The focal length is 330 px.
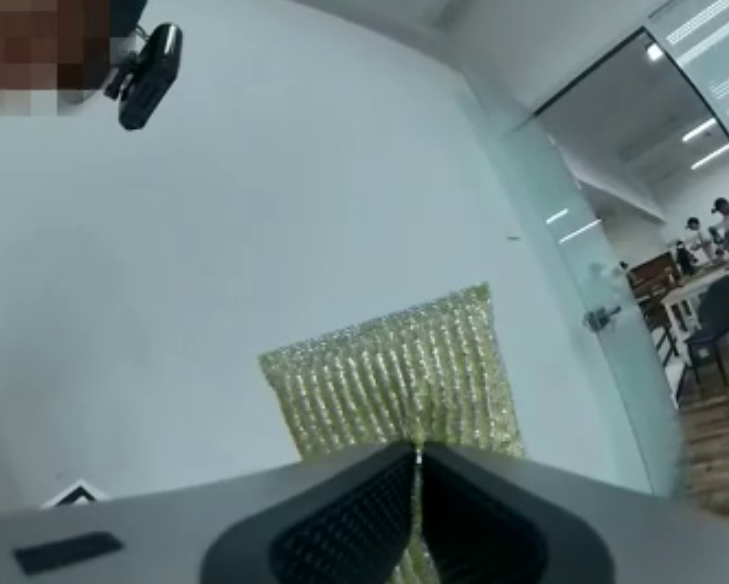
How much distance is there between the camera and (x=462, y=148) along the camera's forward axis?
1.246 m

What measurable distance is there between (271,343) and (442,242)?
57.4 cm

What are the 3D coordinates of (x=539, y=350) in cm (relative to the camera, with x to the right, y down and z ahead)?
(56.7, 19.7, 98.1)

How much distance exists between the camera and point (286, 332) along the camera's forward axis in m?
0.624

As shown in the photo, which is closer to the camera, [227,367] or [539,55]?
[227,367]

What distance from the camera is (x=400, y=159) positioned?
1007mm

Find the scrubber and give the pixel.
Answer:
(391, 372)

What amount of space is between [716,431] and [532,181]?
1.931 m

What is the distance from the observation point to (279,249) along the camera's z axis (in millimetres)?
684

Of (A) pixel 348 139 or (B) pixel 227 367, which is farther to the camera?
(A) pixel 348 139

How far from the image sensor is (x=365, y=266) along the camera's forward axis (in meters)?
0.774

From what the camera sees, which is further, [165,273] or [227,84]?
[227,84]

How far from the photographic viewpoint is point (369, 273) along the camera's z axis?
77.2cm

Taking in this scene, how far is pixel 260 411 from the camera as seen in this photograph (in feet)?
1.794

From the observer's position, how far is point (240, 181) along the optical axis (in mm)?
698

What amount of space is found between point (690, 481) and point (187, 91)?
2.521 m

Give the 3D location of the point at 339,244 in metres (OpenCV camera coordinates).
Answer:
(-0.059, -0.108, 0.760)

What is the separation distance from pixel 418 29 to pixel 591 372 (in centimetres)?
239.3
